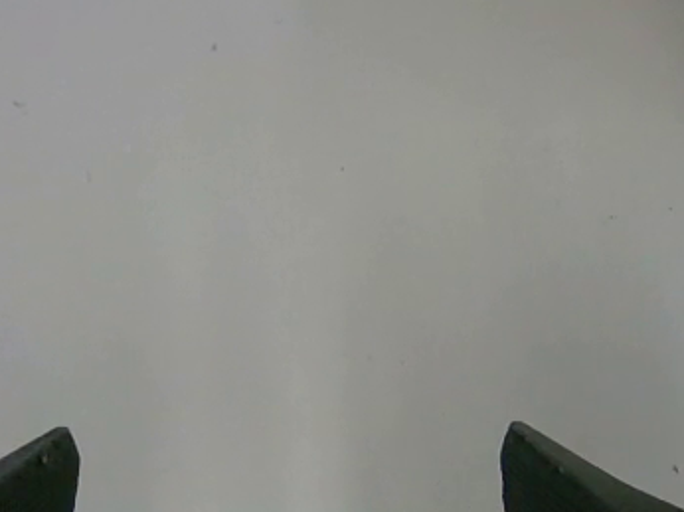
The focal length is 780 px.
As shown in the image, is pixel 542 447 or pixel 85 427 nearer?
pixel 542 447

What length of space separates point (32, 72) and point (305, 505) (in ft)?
1.066

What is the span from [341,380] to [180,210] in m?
0.139

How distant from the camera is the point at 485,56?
1.576ft

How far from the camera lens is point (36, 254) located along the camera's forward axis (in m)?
0.444

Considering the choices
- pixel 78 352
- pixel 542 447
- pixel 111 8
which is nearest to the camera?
pixel 542 447

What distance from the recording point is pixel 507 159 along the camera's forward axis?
1.480ft

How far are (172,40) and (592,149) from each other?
26.2cm

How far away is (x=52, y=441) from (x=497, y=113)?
378 millimetres

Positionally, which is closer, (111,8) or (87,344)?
(87,344)

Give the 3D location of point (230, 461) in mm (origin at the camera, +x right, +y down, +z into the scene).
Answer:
(-57, 106, 388)

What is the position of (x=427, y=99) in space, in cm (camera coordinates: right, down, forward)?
(4.9, -9.0, 47.1)

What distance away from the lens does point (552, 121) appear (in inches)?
18.07

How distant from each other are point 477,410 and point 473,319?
49 mm

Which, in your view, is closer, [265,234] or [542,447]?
[542,447]

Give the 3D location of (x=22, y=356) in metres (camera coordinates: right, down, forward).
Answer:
(-0.178, 0.056, 0.418)

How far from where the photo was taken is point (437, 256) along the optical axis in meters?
0.429

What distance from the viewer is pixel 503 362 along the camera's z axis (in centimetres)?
40.2

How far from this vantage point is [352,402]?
397mm

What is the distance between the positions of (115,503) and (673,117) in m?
0.370

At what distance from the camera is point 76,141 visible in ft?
1.557

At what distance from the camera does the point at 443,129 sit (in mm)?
462

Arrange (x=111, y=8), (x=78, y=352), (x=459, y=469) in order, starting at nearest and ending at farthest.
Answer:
(x=459, y=469) → (x=78, y=352) → (x=111, y=8)
